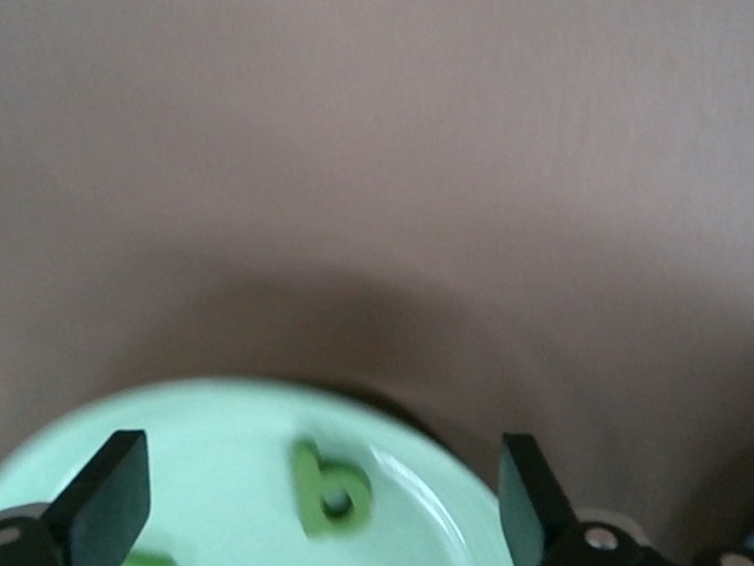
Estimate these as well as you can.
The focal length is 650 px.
The green plate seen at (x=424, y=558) is positioned to the gripper's right.
The green plate lies at roughly 220 mm from the camera.
To aim directly at the green plate, the end effector must shift, in its own camera frame, down.
